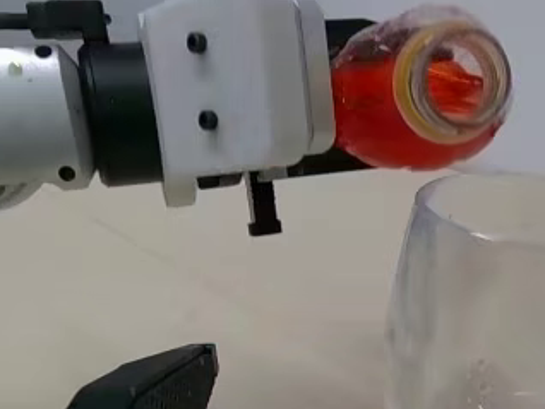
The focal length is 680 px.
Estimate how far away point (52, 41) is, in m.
0.202
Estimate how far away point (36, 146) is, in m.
0.193
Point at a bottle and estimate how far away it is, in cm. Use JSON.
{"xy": [419, 89], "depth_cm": 18.5}
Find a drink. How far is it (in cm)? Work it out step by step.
Pixel: (395, 120)
Endpoints: (333, 88), (511, 88)
Apparent span = 511 - 333 = 178 px
Physical span: about 5.1 cm
Depth = focal length * physical span / apparent span = 680 * 5.1 / 178 = 19.5 cm
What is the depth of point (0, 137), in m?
0.189
